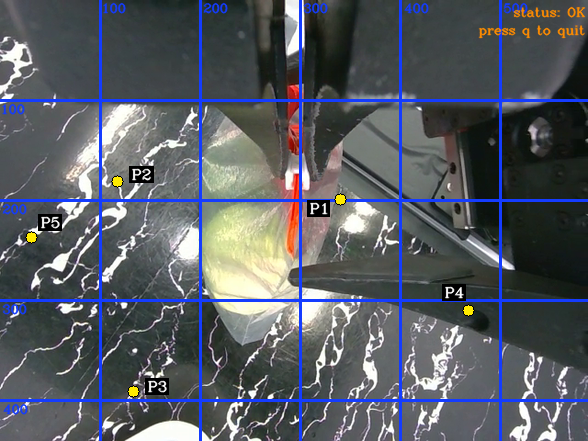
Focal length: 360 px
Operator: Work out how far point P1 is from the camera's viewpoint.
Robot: 18.0 inches, roughly.
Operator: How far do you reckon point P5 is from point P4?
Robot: I get 16.5 inches.
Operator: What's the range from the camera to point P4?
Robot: Roughly 4.8 inches from the viewpoint.
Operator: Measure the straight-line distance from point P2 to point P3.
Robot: Just about 8.9 inches.
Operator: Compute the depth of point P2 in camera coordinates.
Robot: I'd estimate 15.8 inches.
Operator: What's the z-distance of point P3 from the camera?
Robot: Depth: 14.6 inches.
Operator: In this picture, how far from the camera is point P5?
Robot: Close to 14.7 inches.
